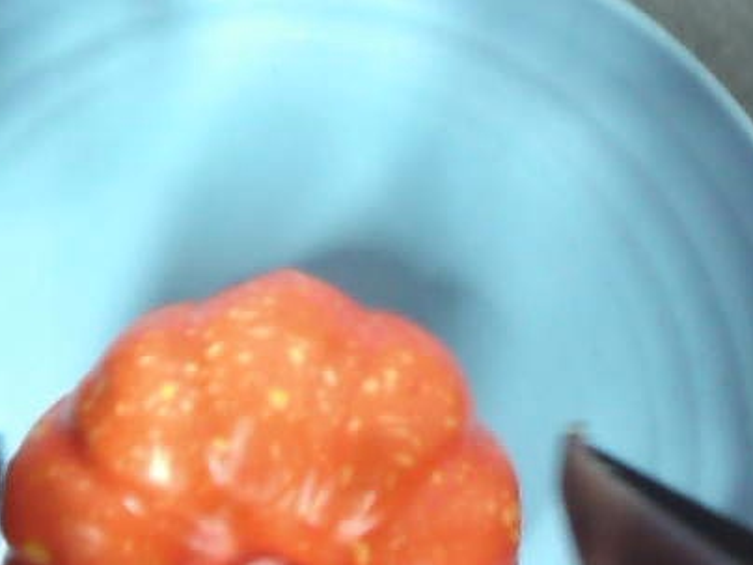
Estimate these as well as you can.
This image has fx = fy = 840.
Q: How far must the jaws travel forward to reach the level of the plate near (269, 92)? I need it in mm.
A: Approx. 60 millimetres.
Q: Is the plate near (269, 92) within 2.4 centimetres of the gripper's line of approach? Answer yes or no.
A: no
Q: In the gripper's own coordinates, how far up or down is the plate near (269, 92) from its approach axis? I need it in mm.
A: The gripper should go 49 millimetres up.
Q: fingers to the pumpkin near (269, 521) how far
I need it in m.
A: The pumpkin near (269, 521) is 0.022 metres away.
